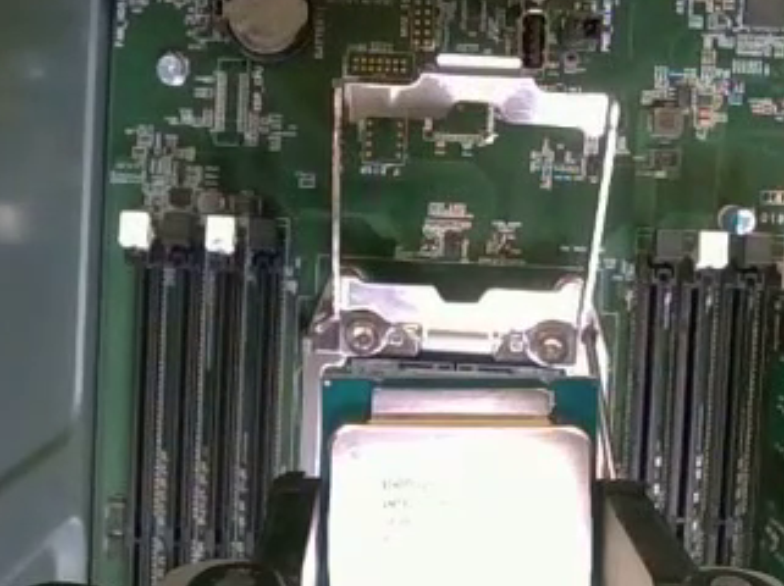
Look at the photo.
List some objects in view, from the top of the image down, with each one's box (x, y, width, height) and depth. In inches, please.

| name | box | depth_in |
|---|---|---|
| metal CPU socket bracket | [303, 56, 317, 410] | 9.2 |
| black memory slot | [239, 222, 47, 327] | 8.9 |
| black memory slot | [625, 264, 42, 217] | 9.3 |
| black memory slot | [657, 266, 42, 269] | 9.3 |
| black memory slot | [210, 266, 42, 293] | 9.4 |
| black memory slot | [720, 269, 57, 297] | 8.9 |
| black memory slot | [684, 271, 49, 293] | 9.2 |

